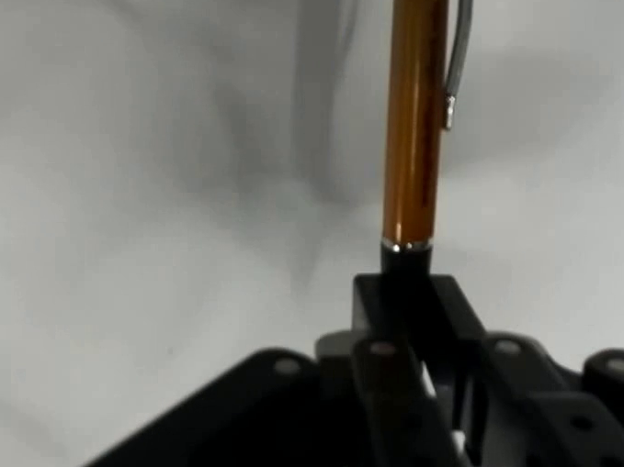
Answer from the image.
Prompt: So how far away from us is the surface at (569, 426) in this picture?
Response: 3.9 inches.

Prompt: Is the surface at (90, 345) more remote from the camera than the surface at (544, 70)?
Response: Yes.

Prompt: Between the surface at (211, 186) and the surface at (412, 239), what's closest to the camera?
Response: The surface at (412, 239).

